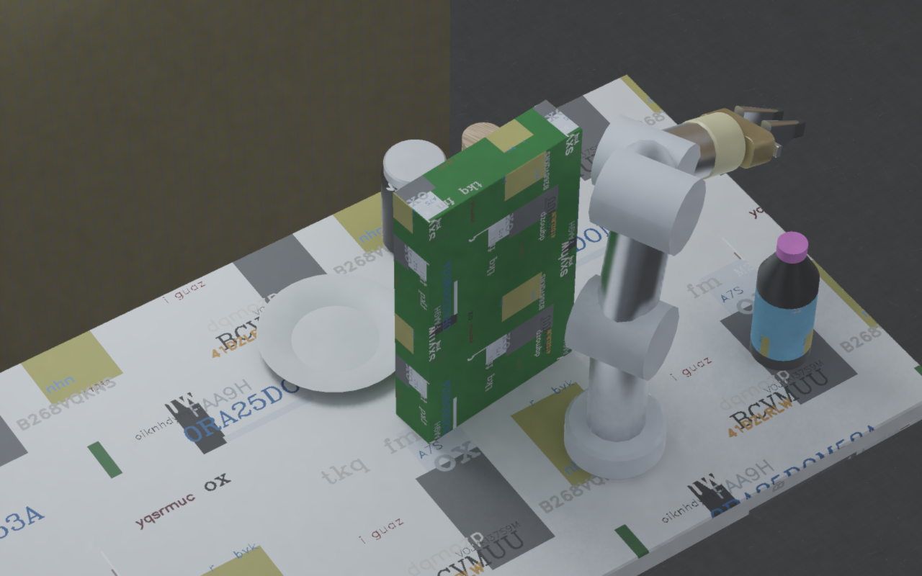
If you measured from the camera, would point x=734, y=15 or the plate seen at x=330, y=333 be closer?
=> the plate seen at x=330, y=333
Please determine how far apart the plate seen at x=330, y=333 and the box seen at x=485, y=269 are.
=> 0.27 meters
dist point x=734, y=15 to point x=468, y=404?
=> 1.70 meters
